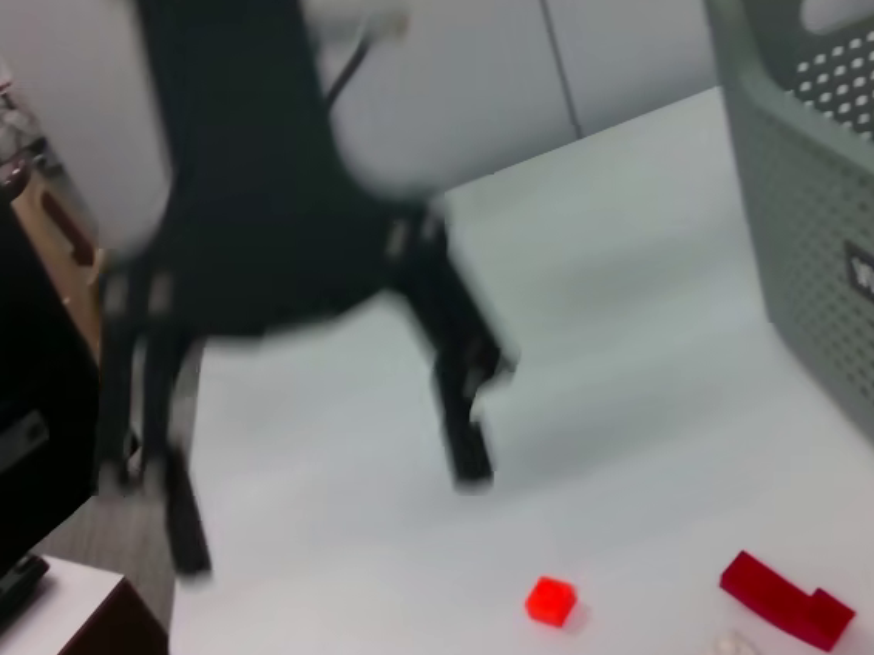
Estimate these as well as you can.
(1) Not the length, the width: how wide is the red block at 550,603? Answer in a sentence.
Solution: The red block at 550,603 has a width of 1.9 centimeters.
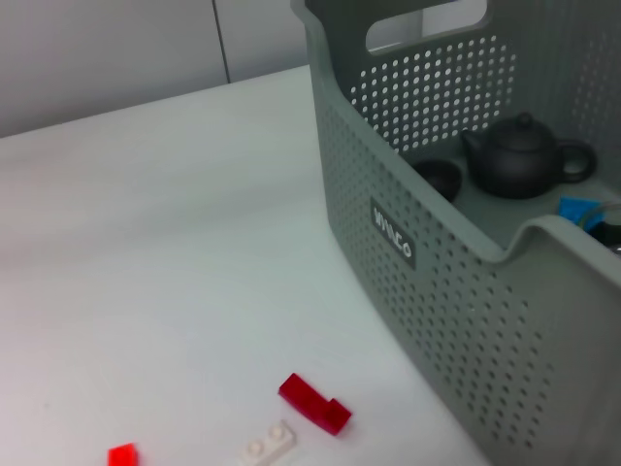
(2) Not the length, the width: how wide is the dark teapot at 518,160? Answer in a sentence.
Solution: The dark teapot at 518,160 has a width of 9.5 centimeters.
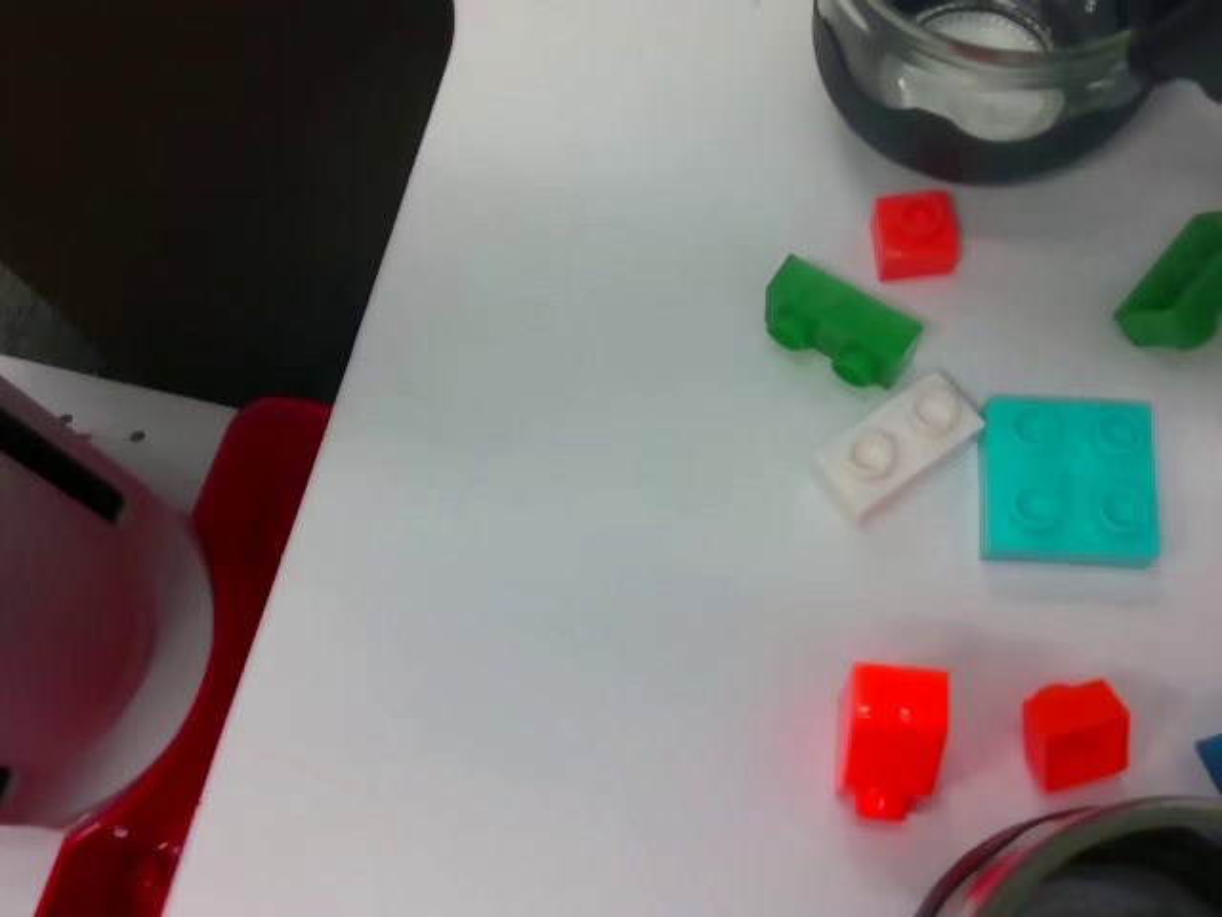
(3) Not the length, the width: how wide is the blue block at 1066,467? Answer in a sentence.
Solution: The blue block at 1066,467 has a width of 3.3 centimeters.
